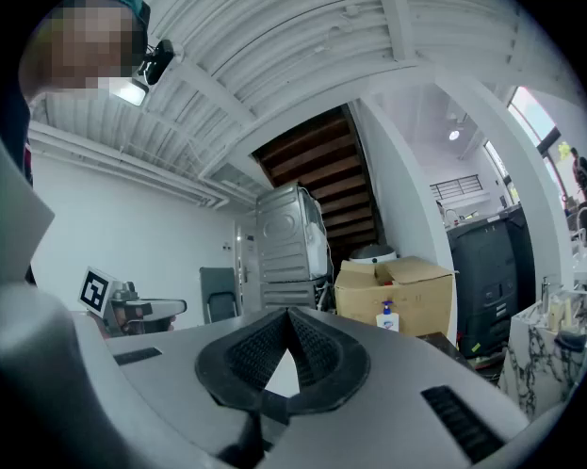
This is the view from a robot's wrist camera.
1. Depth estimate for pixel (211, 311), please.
176 centimetres.
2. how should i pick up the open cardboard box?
support it from the sides or underneath rather than pulling on the loose flaps.
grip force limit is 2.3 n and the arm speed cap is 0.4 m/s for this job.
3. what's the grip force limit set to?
the grip force limit is 2.3 n.
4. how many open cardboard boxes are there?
there's one open cardboard box.
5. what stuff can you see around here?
there's a cardboard box, a small white bottle with a blue top, a black and white square marker, a marbled surface on the right, and a white wall under a beamed ceiling.
